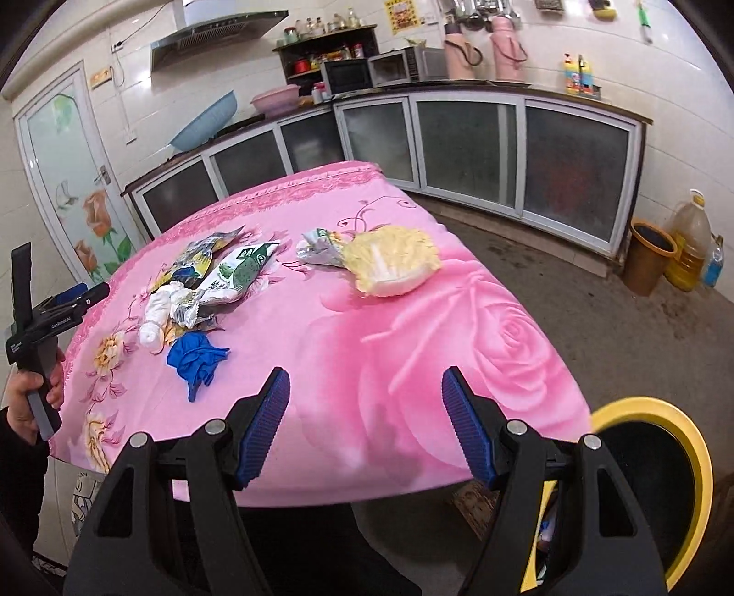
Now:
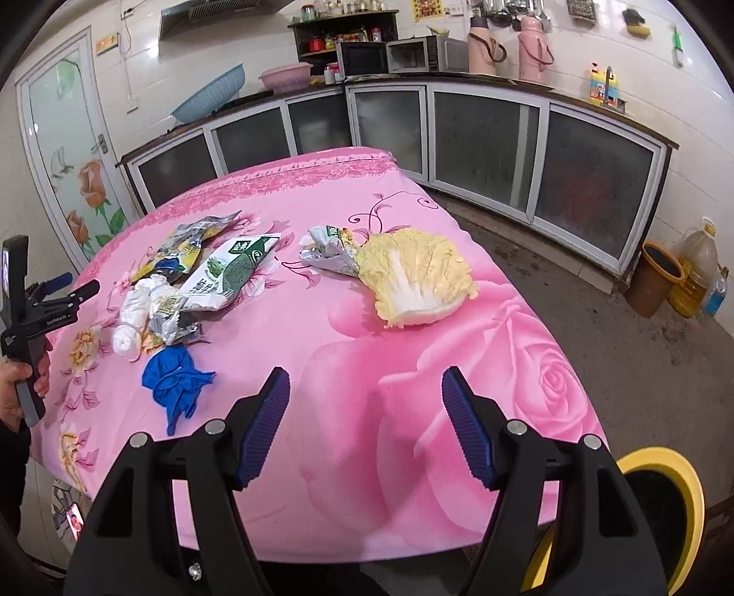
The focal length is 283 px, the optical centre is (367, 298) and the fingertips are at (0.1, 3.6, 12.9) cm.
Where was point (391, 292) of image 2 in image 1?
[370, 274]
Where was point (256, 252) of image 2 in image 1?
[260, 256]
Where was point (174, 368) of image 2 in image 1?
[195, 346]
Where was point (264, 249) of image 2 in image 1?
[267, 254]
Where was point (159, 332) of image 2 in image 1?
[182, 320]
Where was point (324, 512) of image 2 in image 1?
[316, 444]
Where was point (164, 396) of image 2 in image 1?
[186, 370]
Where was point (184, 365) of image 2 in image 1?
[203, 344]
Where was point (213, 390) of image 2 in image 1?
[227, 364]
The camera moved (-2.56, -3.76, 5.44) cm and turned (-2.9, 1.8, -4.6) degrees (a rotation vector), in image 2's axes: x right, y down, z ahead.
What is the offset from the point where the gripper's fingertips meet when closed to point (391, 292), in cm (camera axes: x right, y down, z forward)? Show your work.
Match in image 1: (370, 274)
Lens distortion: small
Corrected for the turn = (370, 274) rotated by (2.9, -1.8, 4.6) degrees = (364, 259)
Parallax in y = 259 - 292 = -33 px
Pixels from centre = 259 - 298 = -39 px
Depth = (focal length * move down - pixels from centre * move ahead) / parallax = (283 * (-3.76) - (-39) * 5.44) / (-33) = (-1064.08 - (-212.16)) / (-33) = -851.92 / (-33) = 25.8 cm
Right of the camera = (x - centre x) * depth / focal length = (391 - 367) * 25.8 / 283 = 2.2 cm
Down from the camera = (y - centre y) * depth / focal length = (292 - 298) * 25.8 / 283 = -0.5 cm
From the fingertips = (right, down, depth) - fingertips = (2.2, -0.5, 25.8) - (0.1, 3.6, 12.9) = (2.1, -4.1, 12.9) cm
Between the fingers? no
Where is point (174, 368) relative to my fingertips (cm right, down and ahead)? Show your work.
Match in image 1: (195, 346)
Lens distortion: too large to triangulate
Depth: about 19.8 cm
Right of the camera: about -16.8 cm
Down from the camera: about 6.1 cm
From the fingertips = (right, down, depth) - fingertips = (-16.8, 6.1, 19.8) - (0.1, 3.6, 12.9) = (-16.9, 2.5, 6.9) cm
Between the fingers? no
